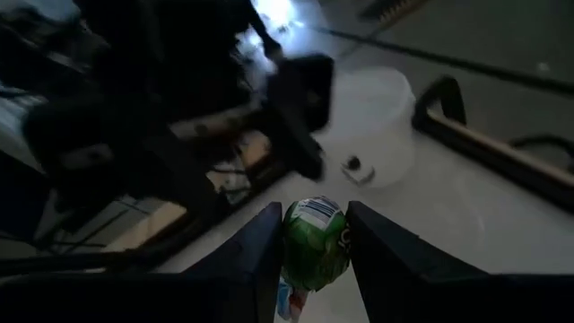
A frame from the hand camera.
point (419, 16) or the green wrapped candy near (314, 242) nearer to camera
the green wrapped candy near (314, 242)

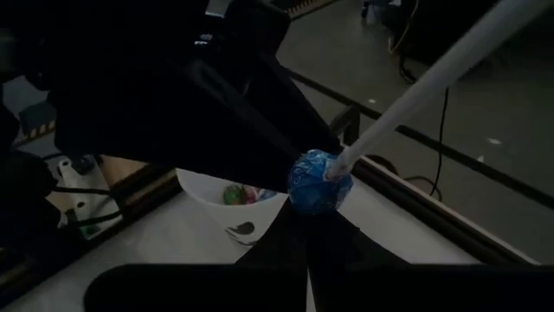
point (339, 73) or point (331, 189) nearer to camera
point (331, 189)

